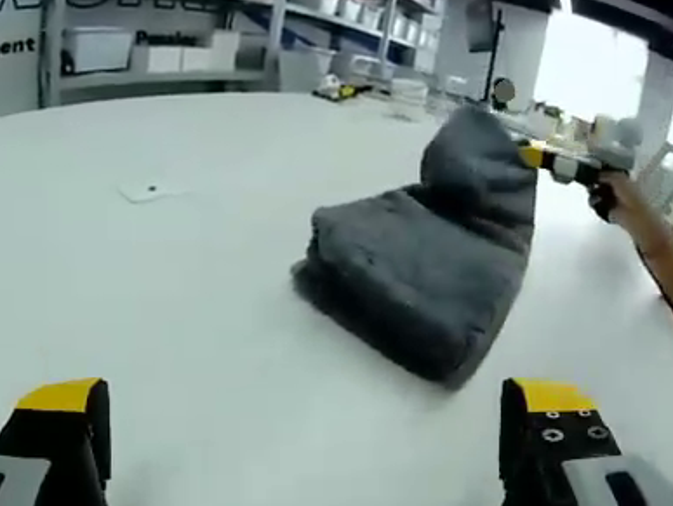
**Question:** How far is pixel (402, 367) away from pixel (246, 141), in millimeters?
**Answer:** 478 mm

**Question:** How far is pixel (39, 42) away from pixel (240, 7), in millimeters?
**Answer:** 1686 mm

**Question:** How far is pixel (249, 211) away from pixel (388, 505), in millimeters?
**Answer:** 286 mm

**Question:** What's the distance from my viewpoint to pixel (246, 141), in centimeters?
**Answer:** 57.3 cm

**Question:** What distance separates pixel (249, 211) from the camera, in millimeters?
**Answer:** 351 mm

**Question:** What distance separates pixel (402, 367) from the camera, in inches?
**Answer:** 8.3 in

